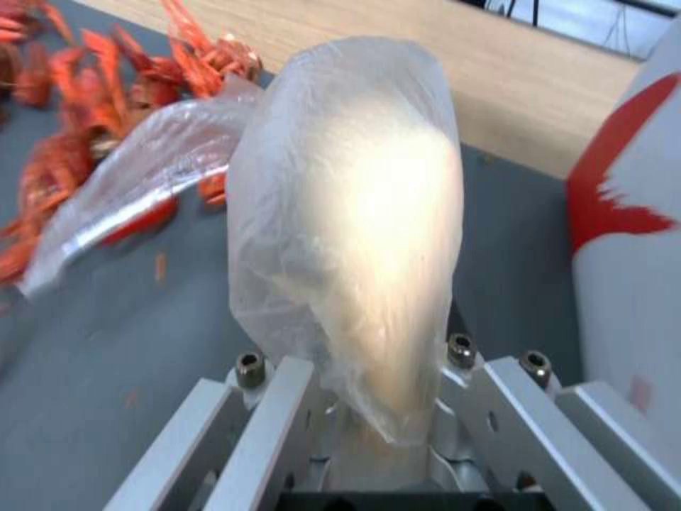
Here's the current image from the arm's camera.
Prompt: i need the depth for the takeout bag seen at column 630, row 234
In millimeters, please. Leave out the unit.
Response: 159

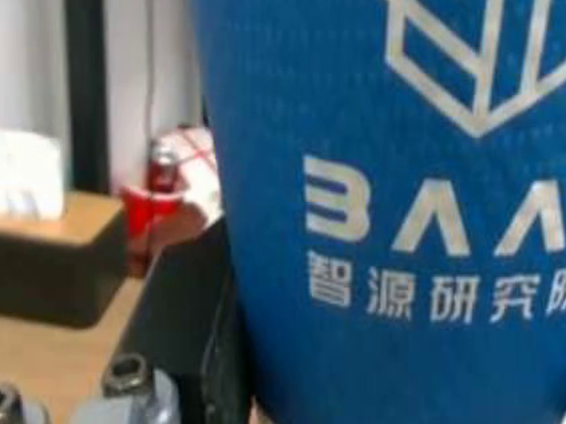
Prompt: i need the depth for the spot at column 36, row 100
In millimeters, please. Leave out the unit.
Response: 943

